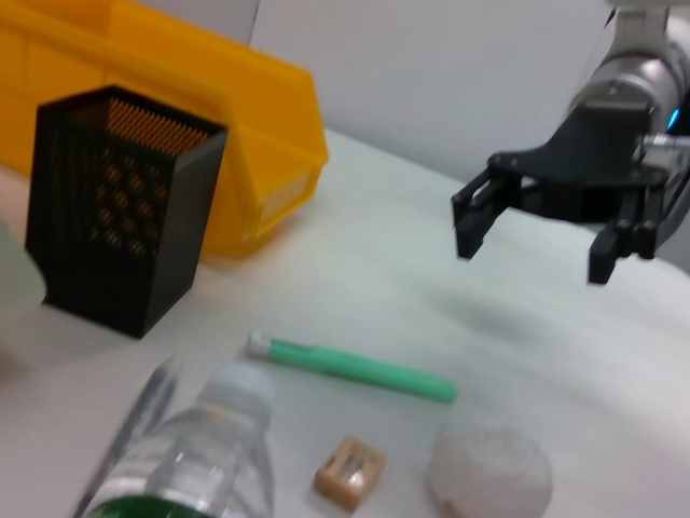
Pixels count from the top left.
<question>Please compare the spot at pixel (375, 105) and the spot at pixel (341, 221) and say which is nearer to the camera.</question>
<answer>the spot at pixel (341, 221)</answer>
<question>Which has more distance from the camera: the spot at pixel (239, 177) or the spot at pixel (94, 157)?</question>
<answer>the spot at pixel (239, 177)</answer>
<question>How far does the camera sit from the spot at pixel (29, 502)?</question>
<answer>25 cm</answer>
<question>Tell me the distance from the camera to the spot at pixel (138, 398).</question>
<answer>30 cm</answer>
